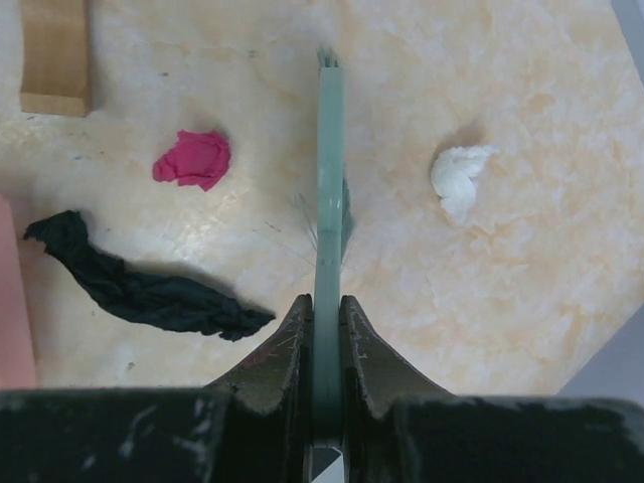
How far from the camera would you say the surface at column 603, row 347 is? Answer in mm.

447 mm

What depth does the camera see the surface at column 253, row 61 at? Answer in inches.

9.4 in

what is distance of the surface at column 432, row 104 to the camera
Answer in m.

0.280 m

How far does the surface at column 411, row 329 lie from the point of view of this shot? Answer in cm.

34.9 cm

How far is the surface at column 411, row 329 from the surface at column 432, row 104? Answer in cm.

17.4 cm

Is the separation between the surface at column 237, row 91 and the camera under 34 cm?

yes

